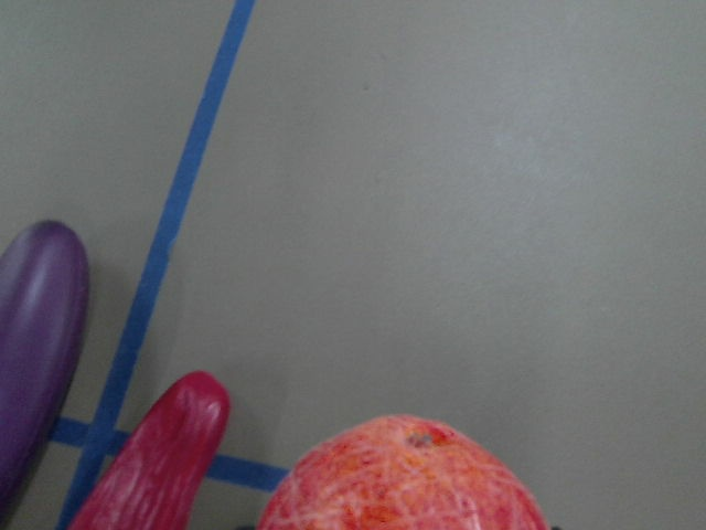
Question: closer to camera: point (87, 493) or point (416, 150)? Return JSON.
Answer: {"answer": "point (87, 493)"}

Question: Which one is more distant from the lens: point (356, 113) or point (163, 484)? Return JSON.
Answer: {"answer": "point (356, 113)"}

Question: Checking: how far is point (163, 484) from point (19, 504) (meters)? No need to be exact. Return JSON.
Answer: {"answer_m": 0.07}

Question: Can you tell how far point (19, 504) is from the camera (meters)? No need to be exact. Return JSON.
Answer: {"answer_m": 0.20}

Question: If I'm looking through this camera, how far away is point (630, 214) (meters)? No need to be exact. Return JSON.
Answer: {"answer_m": 0.24}

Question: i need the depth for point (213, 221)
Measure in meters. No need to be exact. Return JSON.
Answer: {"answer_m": 0.23}

